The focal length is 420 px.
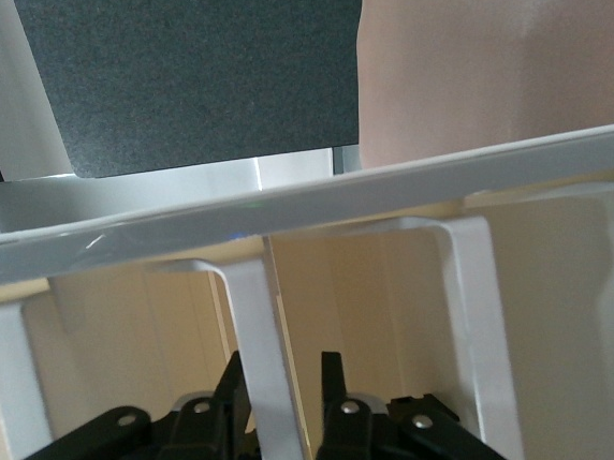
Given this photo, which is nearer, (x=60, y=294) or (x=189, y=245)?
(x=189, y=245)

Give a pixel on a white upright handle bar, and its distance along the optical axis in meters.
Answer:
(259, 325), 0.117 meters

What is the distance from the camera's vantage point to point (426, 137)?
1.191ft

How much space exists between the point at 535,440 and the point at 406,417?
13.9 centimetres

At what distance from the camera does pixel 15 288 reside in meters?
0.11

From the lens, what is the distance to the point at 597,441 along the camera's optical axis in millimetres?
175

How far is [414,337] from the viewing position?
17.4cm

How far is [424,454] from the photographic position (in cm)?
10.1

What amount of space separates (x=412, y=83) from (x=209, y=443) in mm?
354

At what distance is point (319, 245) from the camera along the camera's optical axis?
6.92 inches

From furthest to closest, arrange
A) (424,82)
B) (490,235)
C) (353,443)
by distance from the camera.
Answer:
(424,82)
(490,235)
(353,443)

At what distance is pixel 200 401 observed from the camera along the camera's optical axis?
12.0cm

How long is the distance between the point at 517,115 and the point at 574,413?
0.518ft

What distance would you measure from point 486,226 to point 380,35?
1.245 feet

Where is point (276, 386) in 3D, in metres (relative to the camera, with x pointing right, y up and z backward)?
(-0.009, -0.045, -0.119)

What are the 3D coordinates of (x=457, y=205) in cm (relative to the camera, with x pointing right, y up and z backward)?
(4.5, 0.7, -12.3)

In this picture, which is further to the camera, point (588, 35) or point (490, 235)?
point (588, 35)

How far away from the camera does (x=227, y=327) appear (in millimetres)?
217
